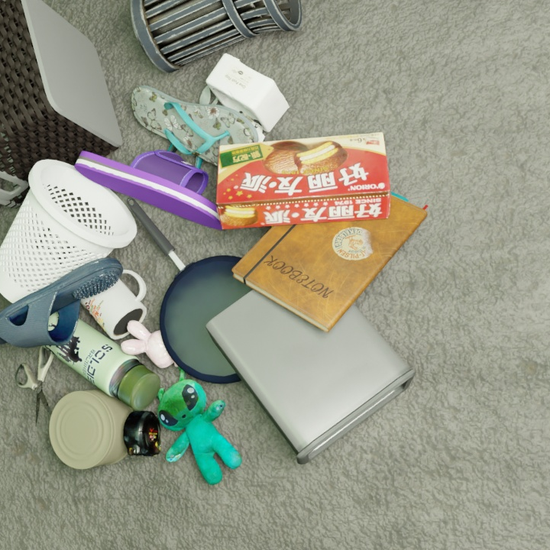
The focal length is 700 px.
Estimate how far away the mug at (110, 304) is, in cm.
115.6
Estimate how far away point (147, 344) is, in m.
1.097
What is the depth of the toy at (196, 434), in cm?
107.8
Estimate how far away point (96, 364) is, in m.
1.111
